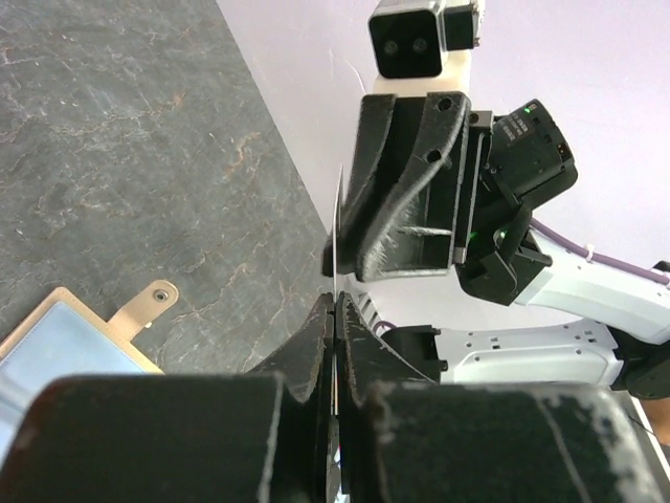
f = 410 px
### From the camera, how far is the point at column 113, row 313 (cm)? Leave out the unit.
29.8

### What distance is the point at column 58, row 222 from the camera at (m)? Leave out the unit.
0.286

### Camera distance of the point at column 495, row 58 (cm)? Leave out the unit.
65.0

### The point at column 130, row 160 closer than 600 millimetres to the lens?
Yes

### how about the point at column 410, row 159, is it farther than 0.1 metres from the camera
Yes

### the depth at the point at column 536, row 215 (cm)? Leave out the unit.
69.5

